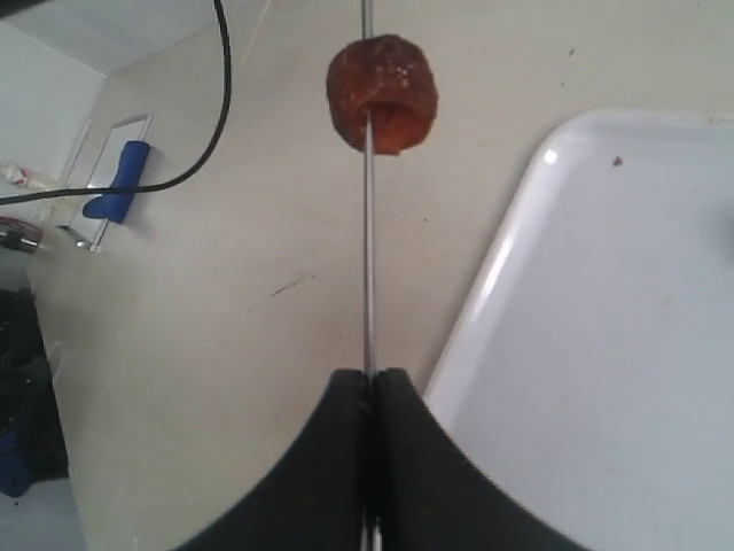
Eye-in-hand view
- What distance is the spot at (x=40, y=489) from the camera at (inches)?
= 45.9
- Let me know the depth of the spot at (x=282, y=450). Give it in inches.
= 15.9
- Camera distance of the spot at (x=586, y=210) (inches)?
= 10.9
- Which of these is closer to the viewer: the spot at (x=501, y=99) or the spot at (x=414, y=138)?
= spot at (x=414, y=138)
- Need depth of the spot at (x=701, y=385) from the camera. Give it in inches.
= 8.3
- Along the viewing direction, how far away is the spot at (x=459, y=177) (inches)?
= 14.1
